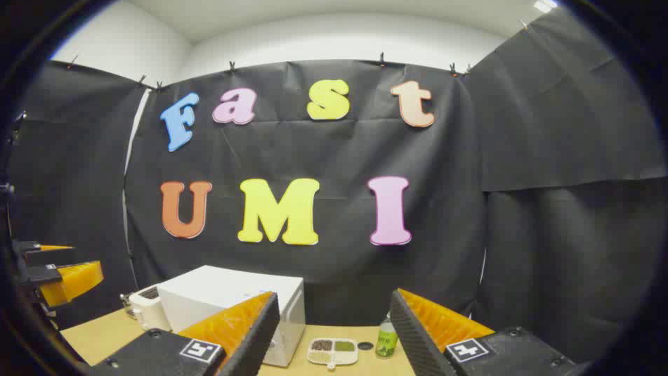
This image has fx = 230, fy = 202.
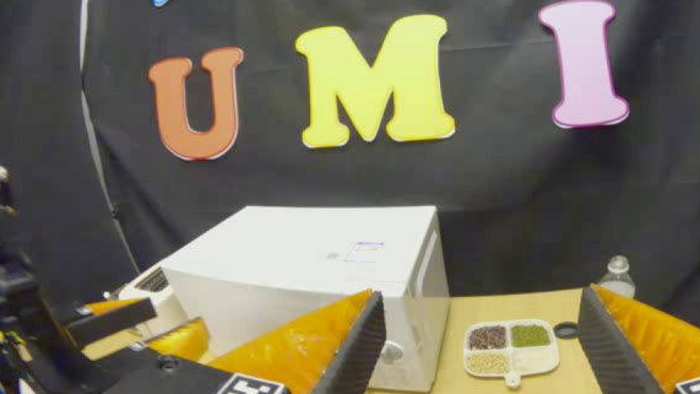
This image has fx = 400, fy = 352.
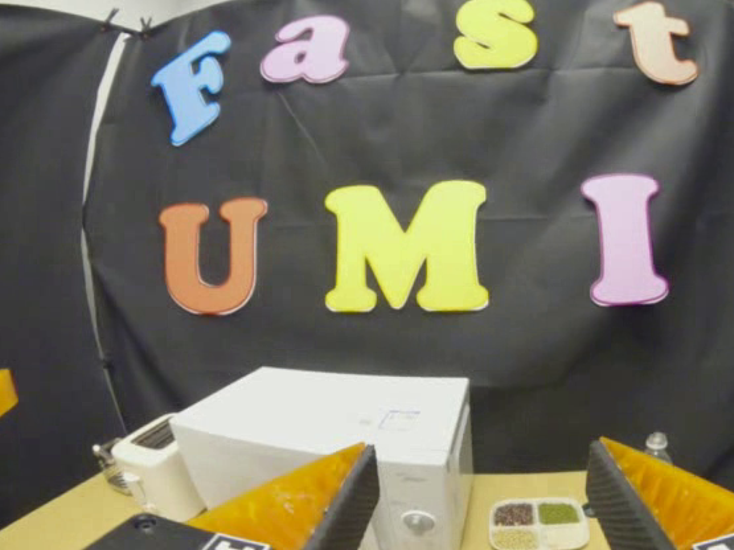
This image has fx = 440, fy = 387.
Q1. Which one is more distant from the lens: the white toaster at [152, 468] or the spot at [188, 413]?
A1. The spot at [188, 413].

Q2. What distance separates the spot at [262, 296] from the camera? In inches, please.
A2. 39.2 in.

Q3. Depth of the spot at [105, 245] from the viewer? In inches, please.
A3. 45.1 in.

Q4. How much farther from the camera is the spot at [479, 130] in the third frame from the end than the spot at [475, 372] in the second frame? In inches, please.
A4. 10.9 in.

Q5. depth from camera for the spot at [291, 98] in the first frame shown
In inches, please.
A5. 38.4 in.

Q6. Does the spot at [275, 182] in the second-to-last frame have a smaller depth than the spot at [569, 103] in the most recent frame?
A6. No.

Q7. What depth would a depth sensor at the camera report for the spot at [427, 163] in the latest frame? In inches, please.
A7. 35.1 in.

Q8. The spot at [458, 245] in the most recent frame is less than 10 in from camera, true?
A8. No.

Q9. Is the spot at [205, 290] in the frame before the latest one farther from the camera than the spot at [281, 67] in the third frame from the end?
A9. No.

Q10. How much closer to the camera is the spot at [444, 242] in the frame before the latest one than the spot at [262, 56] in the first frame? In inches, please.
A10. 5.3 in.

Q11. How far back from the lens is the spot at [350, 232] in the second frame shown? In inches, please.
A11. 27.0 in.

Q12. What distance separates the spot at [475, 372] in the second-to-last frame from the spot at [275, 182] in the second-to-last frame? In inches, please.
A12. 26.5 in.

